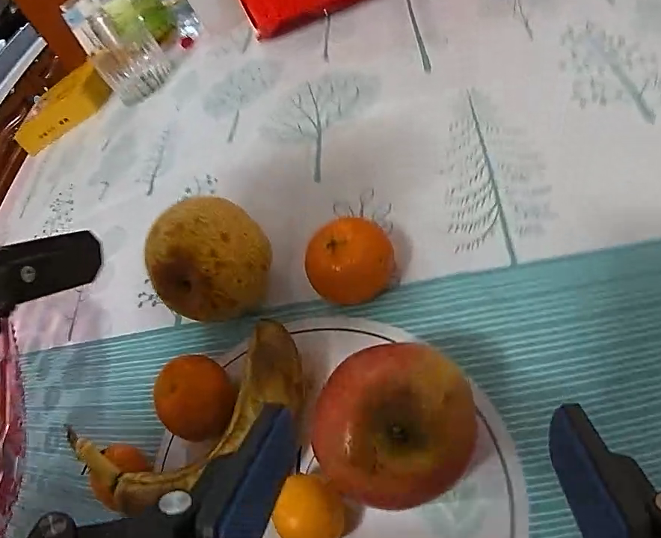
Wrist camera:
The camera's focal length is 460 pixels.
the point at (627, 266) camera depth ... 7.5 in
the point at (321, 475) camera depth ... 7.3 in
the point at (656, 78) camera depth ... 9.4 in
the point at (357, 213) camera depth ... 10.7 in
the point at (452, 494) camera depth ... 6.8 in
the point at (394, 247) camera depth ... 9.8 in
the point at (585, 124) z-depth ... 9.6 in
